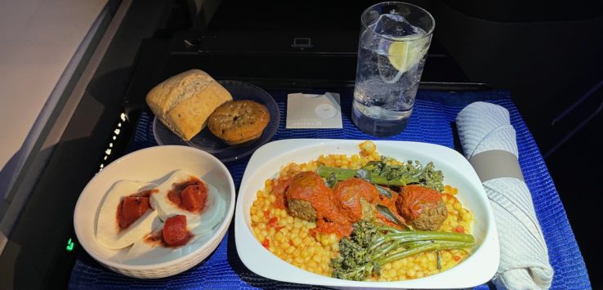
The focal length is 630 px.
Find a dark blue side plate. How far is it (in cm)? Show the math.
Location: (216, 143)
Edge pixels: (158, 143), (277, 107)
Span in pixels = √((277 − 158)² + (143 − 107)²) = 124 px
Real span ≈ 12.7 cm
Depth = focal length × real span ÷ span in pixels = 630 × 12.7 ÷ 124 = 64.5 cm
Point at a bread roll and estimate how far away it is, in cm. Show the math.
Location: (186, 101)
Edge pixels: (153, 113), (225, 89)
Span in pixels = √((225 − 153)² + (113 − 89)²) = 76 px
Real span ≈ 7.7 cm
Depth = focal length × real span ÷ span in pixels = 630 × 7.7 ÷ 76 = 63.8 cm
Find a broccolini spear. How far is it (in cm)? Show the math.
Location: (387, 247)
Edge pixels: (332, 261), (472, 236)
Span in pixels = √((472 − 332)² + (261 − 236)²) = 142 px
Real span ≈ 12.2 cm
Depth = focal length × real span ÷ span in pixels = 630 × 12.2 ÷ 142 = 54.1 cm
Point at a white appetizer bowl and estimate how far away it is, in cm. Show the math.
Location: (154, 173)
Edge pixels: (80, 243), (227, 170)
Span in pixels = √((227 − 80)² + (243 − 170)²) = 164 px
Real span ≈ 14.6 cm
Depth = focal length × real span ÷ span in pixels = 630 × 14.6 ÷ 164 = 56.1 cm
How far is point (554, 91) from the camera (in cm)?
86.7
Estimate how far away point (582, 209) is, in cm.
78.2
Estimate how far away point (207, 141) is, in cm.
64.4
